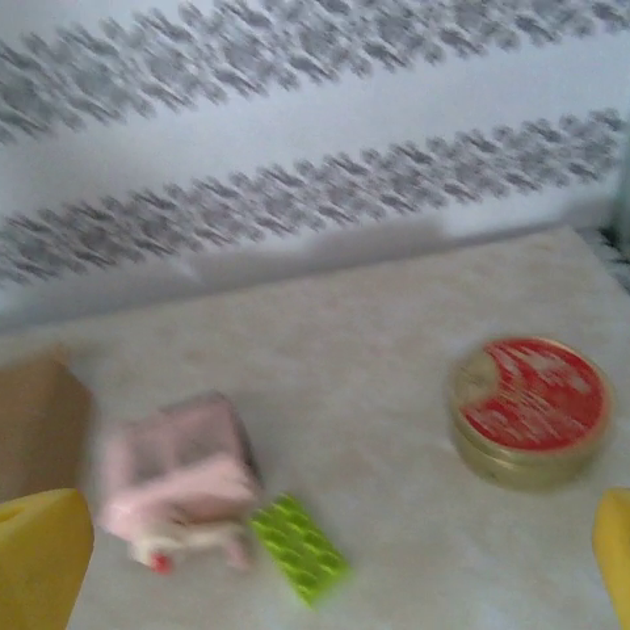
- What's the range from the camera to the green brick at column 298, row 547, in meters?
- 0.296 meters
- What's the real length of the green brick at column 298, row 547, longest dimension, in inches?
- 2.4 inches
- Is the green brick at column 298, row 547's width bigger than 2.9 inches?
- nope
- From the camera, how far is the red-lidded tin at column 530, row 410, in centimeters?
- 30.8 centimeters
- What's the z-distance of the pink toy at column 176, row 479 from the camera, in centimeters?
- 29.0 centimeters
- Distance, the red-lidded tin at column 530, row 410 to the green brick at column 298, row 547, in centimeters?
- 15.9 centimeters
